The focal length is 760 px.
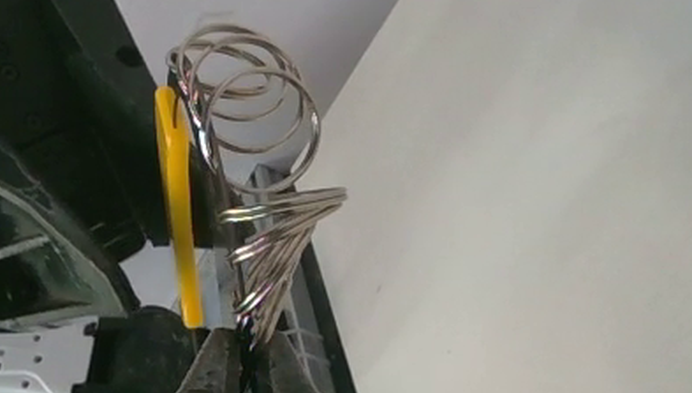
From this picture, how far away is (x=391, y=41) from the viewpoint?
25.10 inches

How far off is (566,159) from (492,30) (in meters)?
0.138

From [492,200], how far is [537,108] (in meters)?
0.057

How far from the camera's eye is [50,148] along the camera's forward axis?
24.3 cm

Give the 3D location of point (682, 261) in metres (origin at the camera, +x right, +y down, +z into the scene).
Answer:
(0.139, 0.028, 0.332)

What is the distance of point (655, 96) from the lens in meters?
0.381

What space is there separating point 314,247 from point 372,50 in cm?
17.9

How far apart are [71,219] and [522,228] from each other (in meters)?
0.285

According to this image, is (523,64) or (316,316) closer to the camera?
(523,64)

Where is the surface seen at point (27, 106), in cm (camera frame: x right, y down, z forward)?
(-10.4, -2.9, 24.0)

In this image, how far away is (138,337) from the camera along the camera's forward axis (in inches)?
19.16

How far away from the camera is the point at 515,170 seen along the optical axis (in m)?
0.446

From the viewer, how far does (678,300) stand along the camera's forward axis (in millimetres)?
327

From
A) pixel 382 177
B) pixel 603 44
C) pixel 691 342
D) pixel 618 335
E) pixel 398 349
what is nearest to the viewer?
pixel 691 342

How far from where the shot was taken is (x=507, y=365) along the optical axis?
39.2 centimetres

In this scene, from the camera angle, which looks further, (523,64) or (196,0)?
(196,0)

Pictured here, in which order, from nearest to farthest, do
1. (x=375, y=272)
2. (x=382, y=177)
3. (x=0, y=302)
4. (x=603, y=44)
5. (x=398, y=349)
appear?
(x=0, y=302) < (x=603, y=44) < (x=398, y=349) < (x=375, y=272) < (x=382, y=177)

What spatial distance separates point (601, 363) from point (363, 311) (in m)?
0.205

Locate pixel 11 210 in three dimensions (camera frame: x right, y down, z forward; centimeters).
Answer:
(-10.5, 0.4, 22.6)

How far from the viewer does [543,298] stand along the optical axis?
0.389 meters

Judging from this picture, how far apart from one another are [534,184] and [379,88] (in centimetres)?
22.6

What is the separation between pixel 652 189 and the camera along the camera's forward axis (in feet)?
1.184

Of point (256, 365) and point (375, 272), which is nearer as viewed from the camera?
point (256, 365)
